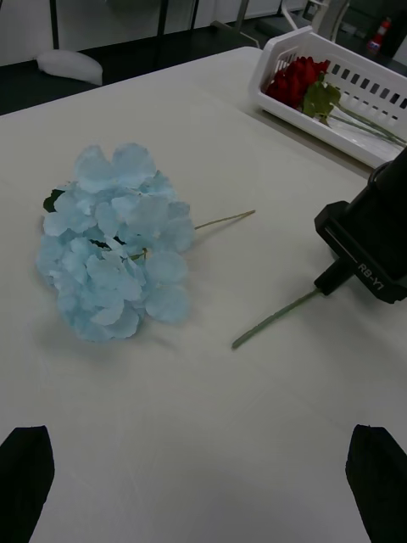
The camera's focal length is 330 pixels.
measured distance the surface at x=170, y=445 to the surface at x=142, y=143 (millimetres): 421
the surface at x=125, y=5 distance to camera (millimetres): 2294
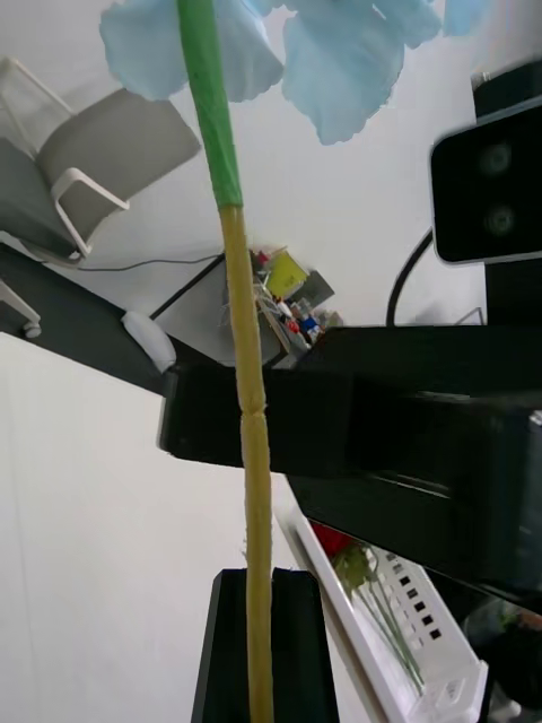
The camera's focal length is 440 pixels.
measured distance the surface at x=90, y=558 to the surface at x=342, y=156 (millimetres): 2234
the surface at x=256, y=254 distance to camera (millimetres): 2415
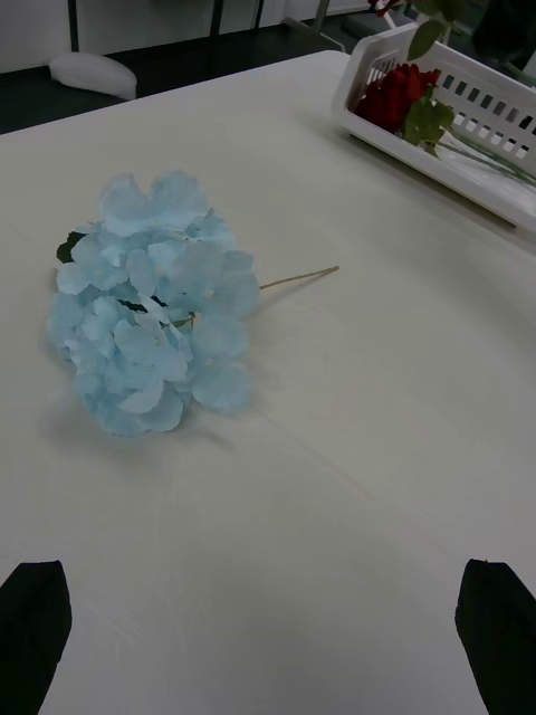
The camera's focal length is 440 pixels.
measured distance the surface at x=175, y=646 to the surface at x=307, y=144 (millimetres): 618
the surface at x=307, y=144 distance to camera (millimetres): 628
